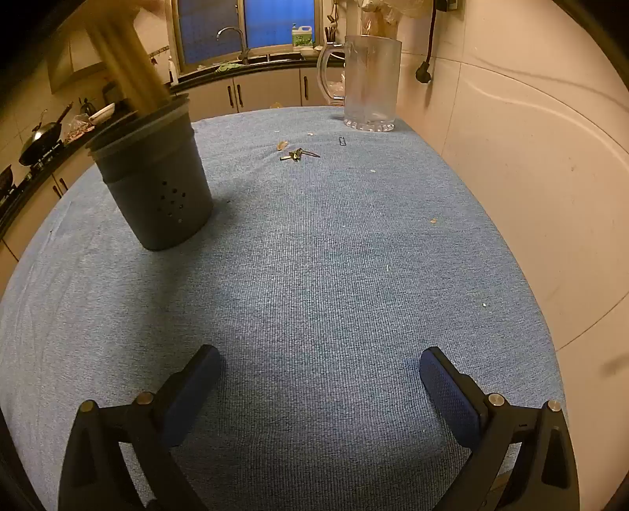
If you measured from the camera, would the spot at pixel x=405, y=318 or the spot at pixel x=367, y=253 be closer?
a: the spot at pixel x=367, y=253
b: the spot at pixel x=405, y=318
=> b
How far does the camera sit from the spot at pixel x=281, y=210?
a: 18.0 centimetres
b: 8.9 centimetres
=> a
The spot at pixel x=457, y=281 is it farther from camera than the spot at pixel x=328, y=199?
a: No
b: Yes
=> a
How far away does the spot at pixel x=297, y=311 sit from the point where this was shot?
a: 12.9 centimetres
b: 27.9 centimetres
c: 6.0 centimetres
d: 60.3 centimetres
=> a
